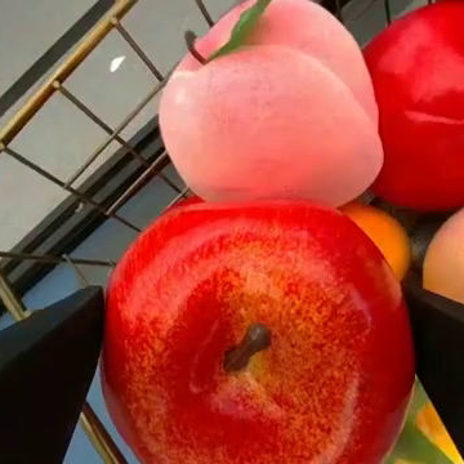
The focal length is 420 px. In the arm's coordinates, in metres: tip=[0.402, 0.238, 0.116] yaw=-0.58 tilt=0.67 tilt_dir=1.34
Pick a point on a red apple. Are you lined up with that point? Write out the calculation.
Red apple: at (254, 340)
Spot straight below the gripper: (250, 309)
Gap right in the picture ≈ 0.005 m
Gap up in the picture ≈ -0.009 m
Picture right, in the arm's axes = (cos(yaw), sin(yaw)) = (cos(-0.58), sin(-0.58)) = (0.836, -0.548)
Picture up, in the arm's axes = (-sin(yaw), cos(yaw)) = (0.548, 0.836)
Move = gap right · picture right + gap up · picture up = 0.005 · (0.836, -0.548) + (-0.009) · (0.548, 0.836) = (-0.001, -0.010) m
Goal = tip + move = (0.402, 0.238) + (-0.001, -0.010) = (0.401, 0.228) m
Distance to move = √((-0.001)² + (-0.010)²) = 0.010 m
Lined up (within 0.02 m)? 0.010 < 0.02, so yes
